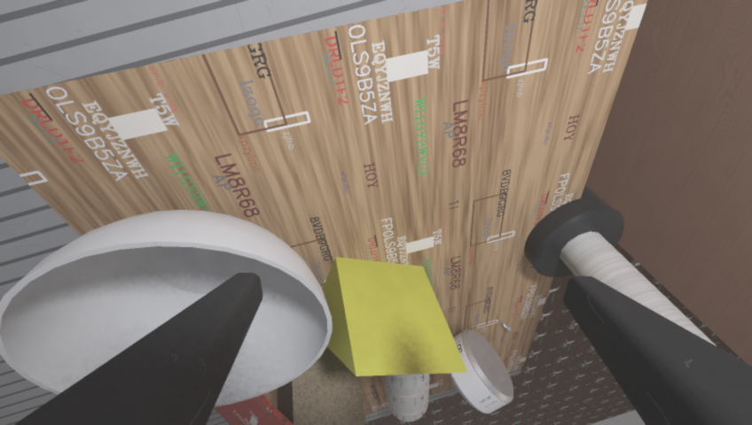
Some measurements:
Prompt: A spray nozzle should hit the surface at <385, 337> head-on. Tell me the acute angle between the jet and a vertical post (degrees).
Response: Around 90°.

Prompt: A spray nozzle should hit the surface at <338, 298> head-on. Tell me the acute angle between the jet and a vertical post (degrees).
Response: Around 89°.

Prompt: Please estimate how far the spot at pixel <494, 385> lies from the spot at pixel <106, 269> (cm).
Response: Around 35.5cm.

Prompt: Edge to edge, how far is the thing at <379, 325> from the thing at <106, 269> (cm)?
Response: Around 1.0cm.

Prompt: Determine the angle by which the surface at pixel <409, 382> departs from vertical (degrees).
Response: Around 81°.

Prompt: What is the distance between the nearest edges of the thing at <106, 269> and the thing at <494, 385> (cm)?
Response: Around 18.3cm.

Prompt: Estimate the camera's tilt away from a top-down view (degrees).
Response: Around 41°.

